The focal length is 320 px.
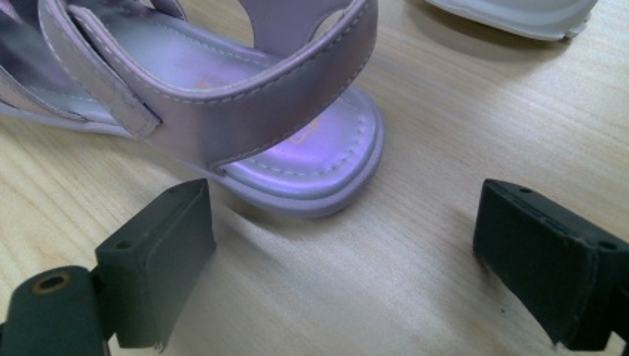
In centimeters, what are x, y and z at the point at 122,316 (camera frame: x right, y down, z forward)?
(-3.6, 2.6, 6.1)

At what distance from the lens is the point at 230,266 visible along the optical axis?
0.325 feet

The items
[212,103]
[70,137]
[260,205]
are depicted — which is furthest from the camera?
[70,137]

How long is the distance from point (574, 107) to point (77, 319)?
6.62 inches

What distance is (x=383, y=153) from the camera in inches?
4.65

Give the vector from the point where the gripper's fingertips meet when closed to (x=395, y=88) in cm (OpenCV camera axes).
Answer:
(2.5, -4.3, 2.1)

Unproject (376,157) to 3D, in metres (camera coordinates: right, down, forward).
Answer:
(0.021, -0.006, 0.107)

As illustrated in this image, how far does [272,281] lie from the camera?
0.318 ft

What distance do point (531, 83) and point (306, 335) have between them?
0.435ft

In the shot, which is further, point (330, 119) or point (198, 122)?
point (330, 119)

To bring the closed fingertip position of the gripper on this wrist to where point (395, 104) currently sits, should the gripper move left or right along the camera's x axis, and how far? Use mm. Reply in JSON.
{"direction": "right", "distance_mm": 24}

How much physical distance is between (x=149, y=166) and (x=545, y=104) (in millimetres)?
155

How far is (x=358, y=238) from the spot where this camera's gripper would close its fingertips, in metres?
0.017

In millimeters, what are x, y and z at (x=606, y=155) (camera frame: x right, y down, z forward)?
(107, -8, 117)

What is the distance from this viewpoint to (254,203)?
101mm

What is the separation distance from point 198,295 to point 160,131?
5.0 cm

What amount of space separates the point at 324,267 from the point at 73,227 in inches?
3.25

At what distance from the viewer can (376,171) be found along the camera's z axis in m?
0.114

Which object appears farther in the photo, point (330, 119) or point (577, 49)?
point (577, 49)

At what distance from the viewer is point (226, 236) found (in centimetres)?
10.4

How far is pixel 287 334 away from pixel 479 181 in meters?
0.081

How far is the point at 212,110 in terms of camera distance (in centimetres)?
6.4

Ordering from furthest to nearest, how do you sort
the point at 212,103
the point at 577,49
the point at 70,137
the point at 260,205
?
the point at 577,49 → the point at 70,137 → the point at 260,205 → the point at 212,103

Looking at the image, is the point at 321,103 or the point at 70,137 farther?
the point at 70,137

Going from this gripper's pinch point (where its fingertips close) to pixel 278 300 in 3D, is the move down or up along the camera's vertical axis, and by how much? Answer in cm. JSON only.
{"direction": "down", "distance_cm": 2.9}

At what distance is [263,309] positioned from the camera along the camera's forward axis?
0.305ft

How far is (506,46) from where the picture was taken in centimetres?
14.4
